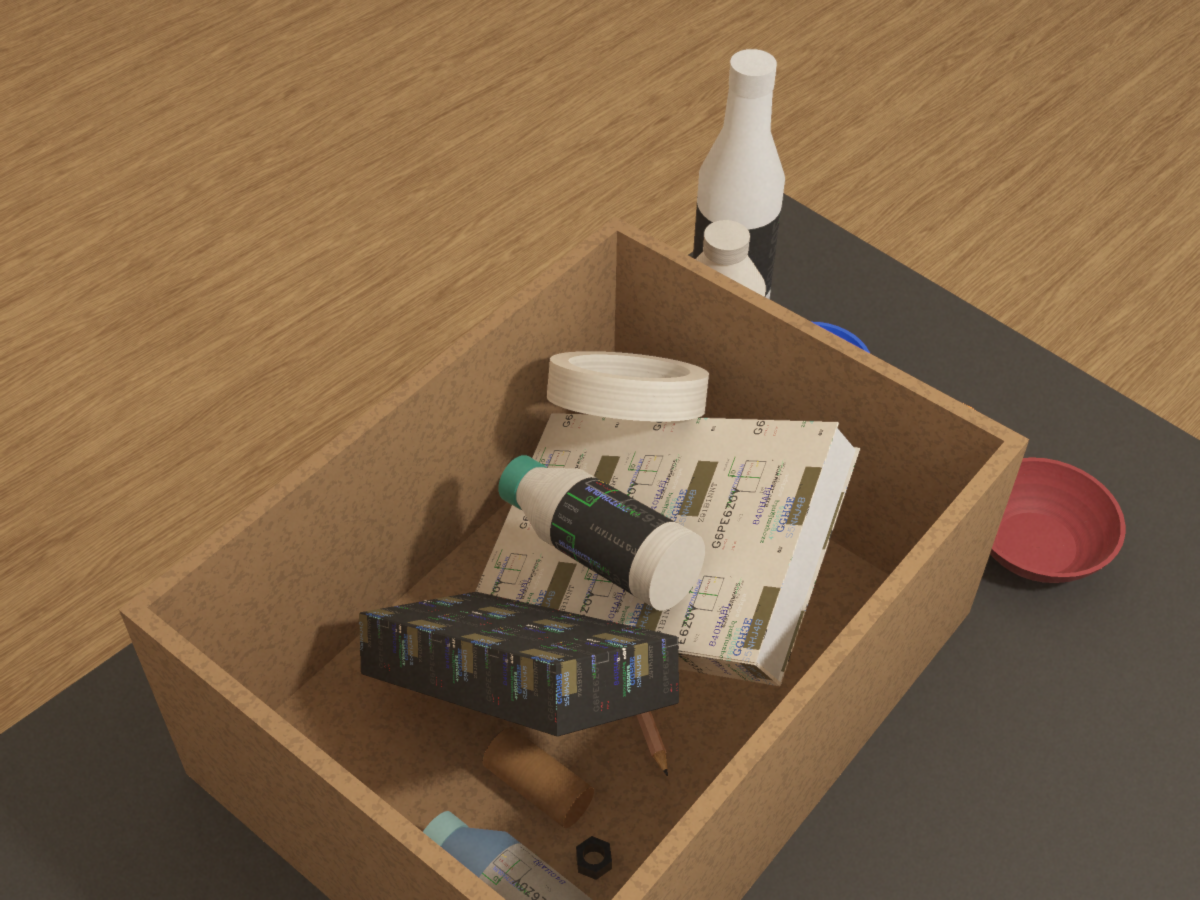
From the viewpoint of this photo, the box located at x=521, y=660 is 76 centimeters away.
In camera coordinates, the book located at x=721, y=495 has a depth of 85 centimeters.
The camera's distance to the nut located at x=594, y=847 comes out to 84 centimeters.
